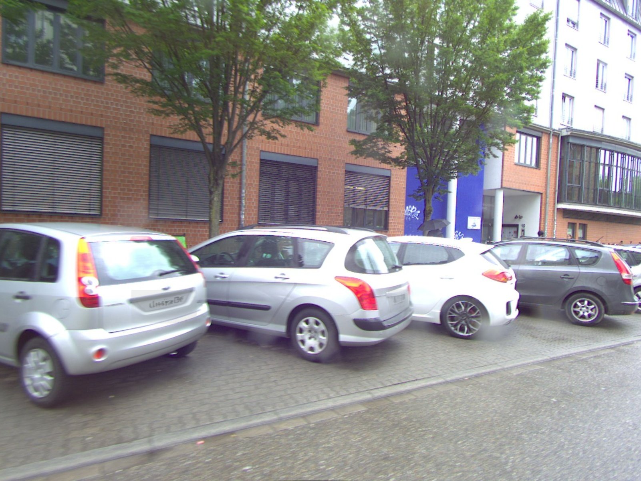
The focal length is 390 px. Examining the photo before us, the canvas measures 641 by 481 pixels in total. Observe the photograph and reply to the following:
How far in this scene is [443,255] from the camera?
246 inches

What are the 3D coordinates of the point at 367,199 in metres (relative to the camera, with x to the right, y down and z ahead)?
(2.00, -1.68, 16.79)

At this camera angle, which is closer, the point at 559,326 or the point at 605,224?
the point at 559,326

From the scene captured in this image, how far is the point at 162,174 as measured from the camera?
1242 cm

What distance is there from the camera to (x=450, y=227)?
19402 mm

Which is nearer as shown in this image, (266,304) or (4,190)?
(266,304)

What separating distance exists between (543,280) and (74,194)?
12.1 m

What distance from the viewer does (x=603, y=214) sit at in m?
26.5

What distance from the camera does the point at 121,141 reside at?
461 inches

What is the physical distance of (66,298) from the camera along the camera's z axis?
3110mm

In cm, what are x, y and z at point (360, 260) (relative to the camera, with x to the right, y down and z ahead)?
(46, 22, 450)

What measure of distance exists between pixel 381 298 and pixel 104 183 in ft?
32.9

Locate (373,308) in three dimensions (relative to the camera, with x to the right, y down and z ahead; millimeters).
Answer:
(607, 749, 4563)

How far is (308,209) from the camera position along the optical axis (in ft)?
50.8

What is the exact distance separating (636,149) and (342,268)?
3055 centimetres

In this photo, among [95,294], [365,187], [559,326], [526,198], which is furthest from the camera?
[526,198]

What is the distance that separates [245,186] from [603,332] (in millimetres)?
10731

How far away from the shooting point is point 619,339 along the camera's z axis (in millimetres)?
6502

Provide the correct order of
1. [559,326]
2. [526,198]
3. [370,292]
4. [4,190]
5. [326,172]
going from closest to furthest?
[370,292] → [559,326] → [4,190] → [326,172] → [526,198]

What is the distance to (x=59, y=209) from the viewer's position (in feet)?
36.2

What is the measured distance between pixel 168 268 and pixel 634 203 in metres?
32.5

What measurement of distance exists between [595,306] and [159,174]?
1176 centimetres

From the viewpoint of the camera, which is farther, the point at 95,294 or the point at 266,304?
the point at 266,304
